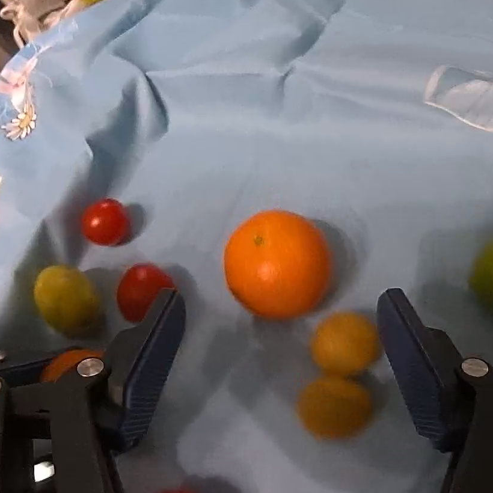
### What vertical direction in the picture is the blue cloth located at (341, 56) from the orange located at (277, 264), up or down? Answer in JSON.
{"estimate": "up"}

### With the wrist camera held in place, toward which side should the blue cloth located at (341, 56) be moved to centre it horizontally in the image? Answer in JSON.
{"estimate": "left"}

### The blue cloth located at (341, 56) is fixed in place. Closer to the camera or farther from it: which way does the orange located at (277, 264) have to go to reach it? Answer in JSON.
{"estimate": "farther"}

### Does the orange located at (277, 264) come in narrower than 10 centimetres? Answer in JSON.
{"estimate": true}

